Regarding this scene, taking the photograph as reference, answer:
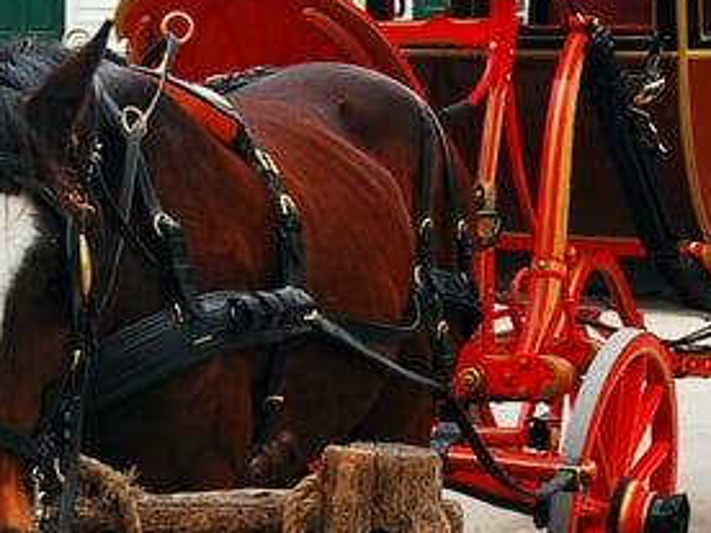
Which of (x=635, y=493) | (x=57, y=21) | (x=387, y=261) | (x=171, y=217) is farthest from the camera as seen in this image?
(x=57, y=21)

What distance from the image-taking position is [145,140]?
4.08m

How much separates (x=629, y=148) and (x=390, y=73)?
3.00 feet

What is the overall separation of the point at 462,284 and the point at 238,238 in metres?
1.41

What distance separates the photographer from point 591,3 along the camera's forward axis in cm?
751

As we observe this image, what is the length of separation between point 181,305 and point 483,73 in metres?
2.65

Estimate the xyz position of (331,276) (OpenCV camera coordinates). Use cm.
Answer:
(-5, 2, 471)

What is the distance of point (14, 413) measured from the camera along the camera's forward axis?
10.8ft

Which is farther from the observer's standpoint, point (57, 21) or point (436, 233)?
point (57, 21)

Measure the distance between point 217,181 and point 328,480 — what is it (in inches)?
44.2

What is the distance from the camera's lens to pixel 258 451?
176 inches

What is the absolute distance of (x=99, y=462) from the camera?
3536 mm

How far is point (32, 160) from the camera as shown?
3.40 m

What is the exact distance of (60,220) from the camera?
3412 millimetres

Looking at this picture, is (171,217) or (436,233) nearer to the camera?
(171,217)

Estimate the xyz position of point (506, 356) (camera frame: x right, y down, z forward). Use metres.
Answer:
(0.40, 0.24, 5.89)

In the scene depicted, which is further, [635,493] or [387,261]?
[635,493]

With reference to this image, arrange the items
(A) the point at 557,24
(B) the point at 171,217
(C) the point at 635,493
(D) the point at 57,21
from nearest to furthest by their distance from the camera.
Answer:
(B) the point at 171,217 < (C) the point at 635,493 < (A) the point at 557,24 < (D) the point at 57,21

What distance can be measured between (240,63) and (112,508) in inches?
111

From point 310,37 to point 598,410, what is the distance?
4.17 feet

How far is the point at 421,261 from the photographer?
5.29 m

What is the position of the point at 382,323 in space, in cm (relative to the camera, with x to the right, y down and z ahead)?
(6, 13, 493)

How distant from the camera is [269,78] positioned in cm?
539
